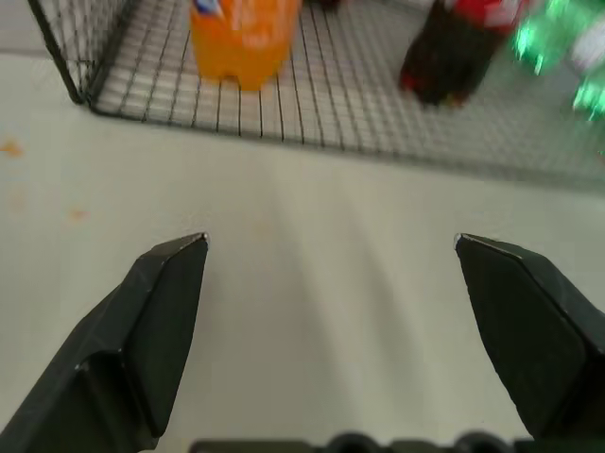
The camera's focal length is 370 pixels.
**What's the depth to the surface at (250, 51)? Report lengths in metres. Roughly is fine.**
Maybe 0.21 metres.

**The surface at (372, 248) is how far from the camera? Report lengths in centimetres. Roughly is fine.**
That's 19 centimetres.

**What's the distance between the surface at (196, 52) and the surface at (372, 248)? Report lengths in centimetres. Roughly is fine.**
My estimate is 15 centimetres.

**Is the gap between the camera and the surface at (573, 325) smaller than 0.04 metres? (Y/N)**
N

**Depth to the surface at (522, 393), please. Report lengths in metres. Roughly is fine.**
About 0.07 metres from the camera.

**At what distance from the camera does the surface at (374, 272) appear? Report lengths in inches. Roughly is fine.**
Its depth is about 7 inches.

